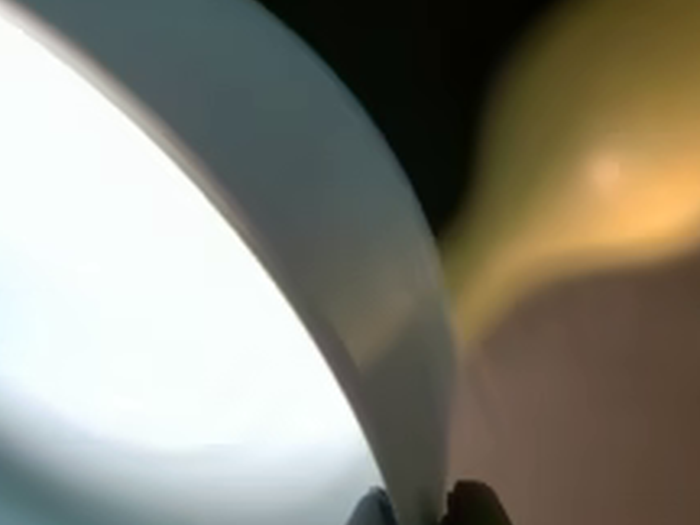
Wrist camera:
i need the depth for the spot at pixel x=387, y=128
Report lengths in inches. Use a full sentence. In camera coordinates, the spot at pixel x=387, y=128 has a depth of 5.6 in.
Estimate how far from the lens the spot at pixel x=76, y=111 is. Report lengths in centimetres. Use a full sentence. Measured from the camera, the spot at pixel x=76, y=111 is 12.9 cm away.
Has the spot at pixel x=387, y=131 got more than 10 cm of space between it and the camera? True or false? true
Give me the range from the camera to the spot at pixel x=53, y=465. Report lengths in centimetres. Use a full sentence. The estimated depth of the spot at pixel x=53, y=465 from the camera is 15.5 cm.
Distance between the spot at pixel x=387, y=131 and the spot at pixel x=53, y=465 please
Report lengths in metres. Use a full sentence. The spot at pixel x=387, y=131 and the spot at pixel x=53, y=465 are 0.068 m apart.
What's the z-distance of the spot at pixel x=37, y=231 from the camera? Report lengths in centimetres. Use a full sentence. The camera sees the spot at pixel x=37, y=231 at a depth of 14.0 cm.
